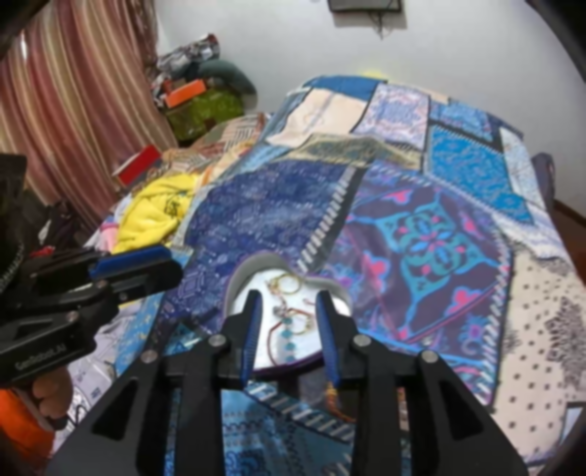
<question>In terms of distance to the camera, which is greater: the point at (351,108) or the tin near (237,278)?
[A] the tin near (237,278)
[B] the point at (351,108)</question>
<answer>B</answer>
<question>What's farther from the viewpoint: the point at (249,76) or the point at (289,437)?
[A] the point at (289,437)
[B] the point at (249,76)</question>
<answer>B</answer>
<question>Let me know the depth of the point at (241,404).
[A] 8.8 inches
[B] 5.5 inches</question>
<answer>B</answer>
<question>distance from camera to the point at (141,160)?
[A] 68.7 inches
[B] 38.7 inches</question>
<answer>B</answer>
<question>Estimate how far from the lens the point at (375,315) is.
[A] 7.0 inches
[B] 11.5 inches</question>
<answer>A</answer>
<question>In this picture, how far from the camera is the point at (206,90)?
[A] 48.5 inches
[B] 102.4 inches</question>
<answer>A</answer>
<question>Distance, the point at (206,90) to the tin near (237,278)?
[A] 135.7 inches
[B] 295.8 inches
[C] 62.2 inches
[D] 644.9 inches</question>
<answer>C</answer>
